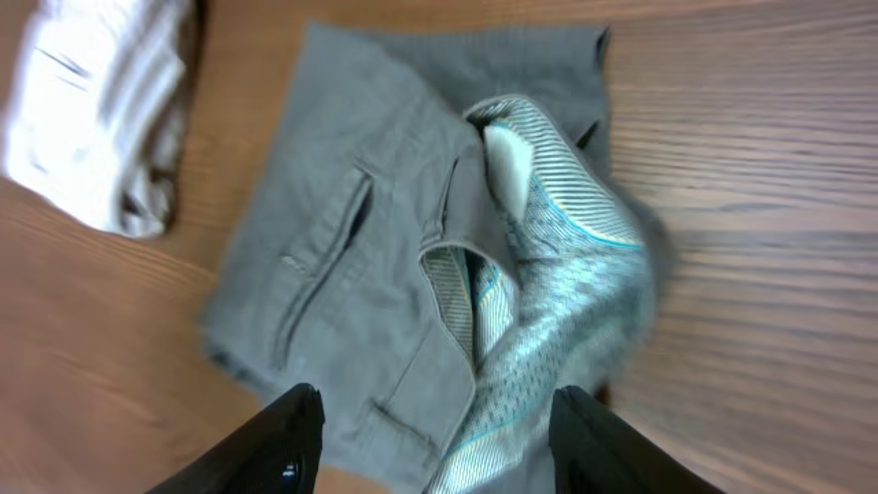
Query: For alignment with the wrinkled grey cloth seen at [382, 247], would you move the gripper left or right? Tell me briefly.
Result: Easy: left.
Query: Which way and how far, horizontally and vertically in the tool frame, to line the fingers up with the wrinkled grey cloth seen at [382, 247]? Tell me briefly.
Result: Go 2.7cm left and 2.3cm down.
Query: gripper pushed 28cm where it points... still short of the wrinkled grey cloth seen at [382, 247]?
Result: No
